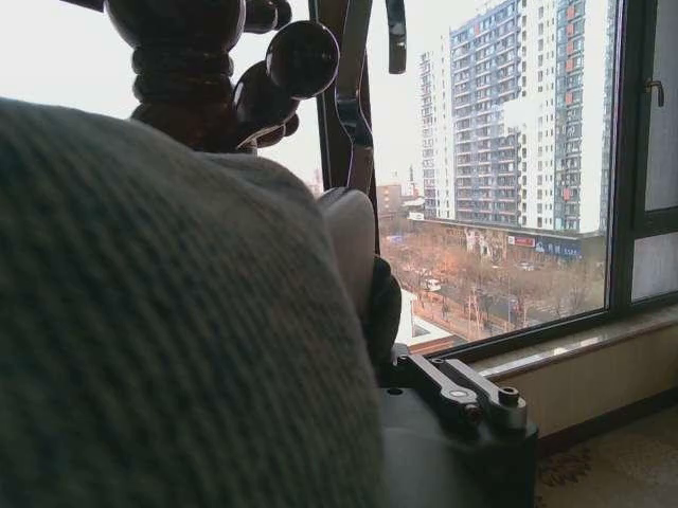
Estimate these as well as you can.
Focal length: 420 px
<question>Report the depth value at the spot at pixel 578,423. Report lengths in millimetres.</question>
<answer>about 1540 millimetres</answer>
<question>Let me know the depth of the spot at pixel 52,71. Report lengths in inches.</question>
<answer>about 39.5 inches</answer>
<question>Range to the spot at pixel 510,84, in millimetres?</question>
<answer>about 1419 millimetres</answer>
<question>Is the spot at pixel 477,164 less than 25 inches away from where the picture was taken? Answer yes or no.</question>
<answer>no</answer>
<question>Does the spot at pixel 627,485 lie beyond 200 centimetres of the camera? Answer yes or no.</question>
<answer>no</answer>
